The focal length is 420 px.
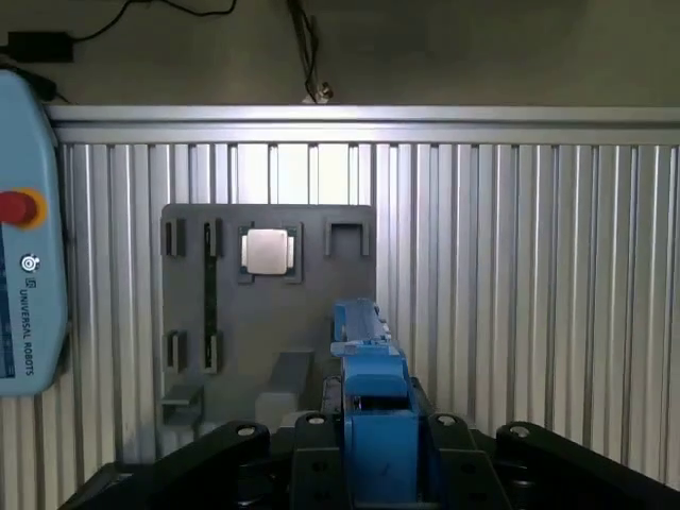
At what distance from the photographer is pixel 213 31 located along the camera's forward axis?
120.6cm

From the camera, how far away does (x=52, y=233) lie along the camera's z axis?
1.224 ft

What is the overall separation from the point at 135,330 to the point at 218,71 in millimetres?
1019

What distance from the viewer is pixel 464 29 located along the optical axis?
3.983 ft

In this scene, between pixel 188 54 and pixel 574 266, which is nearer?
pixel 574 266

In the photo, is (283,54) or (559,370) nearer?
(559,370)

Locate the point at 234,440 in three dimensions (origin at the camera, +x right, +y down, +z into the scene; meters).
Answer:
(-0.024, 0.041, 0.094)

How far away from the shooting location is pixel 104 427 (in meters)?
0.416

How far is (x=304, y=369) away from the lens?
34.9 cm

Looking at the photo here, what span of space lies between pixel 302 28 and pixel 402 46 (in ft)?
0.969

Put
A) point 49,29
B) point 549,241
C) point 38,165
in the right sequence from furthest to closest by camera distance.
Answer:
point 49,29 > point 549,241 > point 38,165

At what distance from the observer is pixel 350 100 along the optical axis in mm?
1213

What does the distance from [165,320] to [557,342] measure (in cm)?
38.9

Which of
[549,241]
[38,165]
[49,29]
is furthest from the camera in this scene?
[49,29]

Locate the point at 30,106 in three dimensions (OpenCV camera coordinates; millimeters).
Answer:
(-275, -136, 368)

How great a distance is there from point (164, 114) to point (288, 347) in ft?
0.846

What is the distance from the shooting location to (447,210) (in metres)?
0.410

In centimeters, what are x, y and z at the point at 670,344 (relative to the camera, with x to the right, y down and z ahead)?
(33.5, 8.6, 41.8)

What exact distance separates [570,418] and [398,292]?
0.712 ft

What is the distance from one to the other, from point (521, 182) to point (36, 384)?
498 millimetres

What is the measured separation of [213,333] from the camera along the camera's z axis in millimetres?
400

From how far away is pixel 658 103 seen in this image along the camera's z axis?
1.243 metres

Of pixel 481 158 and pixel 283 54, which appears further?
pixel 283 54
